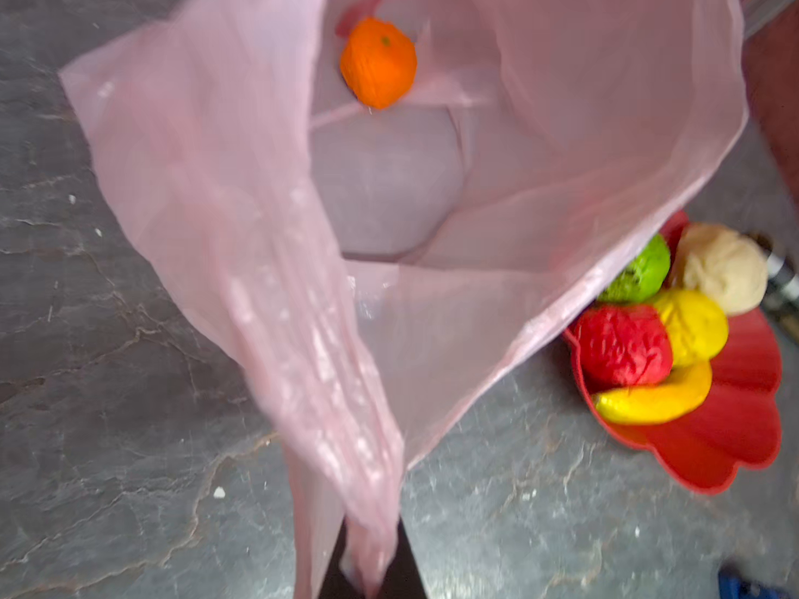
### To grasp the small orange plastic fruit @ (377, 60), what opening width is needed?
About 0.066 m

### what depth is the small orange plastic fruit @ (377, 60) at
About 0.315 m

### What's the distance to the red fruit @ (620, 334) from the camera position?
About 0.293 m

